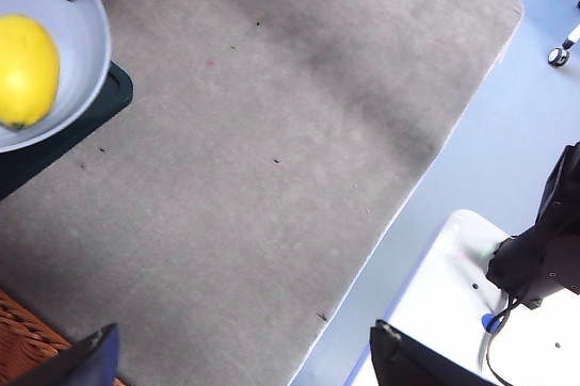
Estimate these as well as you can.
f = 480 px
The horizontal offset in the image from the tool tip to the lemon seen at (15,54) is 18.0 cm to the left.
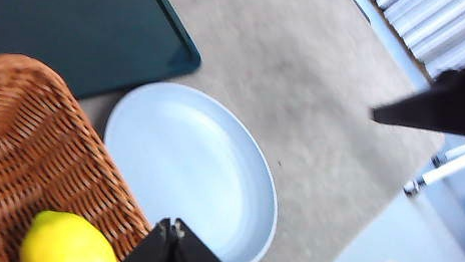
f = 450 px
The horizontal offset in the image from the tool tip to the plate seen at (190,173) is 1.9 cm to the right.
